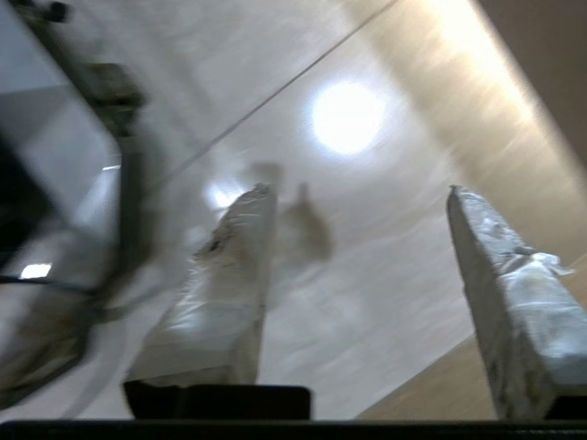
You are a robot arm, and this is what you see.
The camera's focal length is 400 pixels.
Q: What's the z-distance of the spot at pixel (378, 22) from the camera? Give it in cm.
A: 61.3 cm
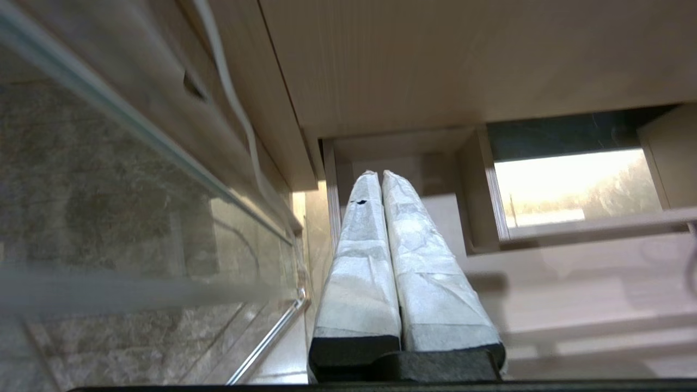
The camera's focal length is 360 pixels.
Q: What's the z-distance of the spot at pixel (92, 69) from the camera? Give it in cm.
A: 21.7 cm
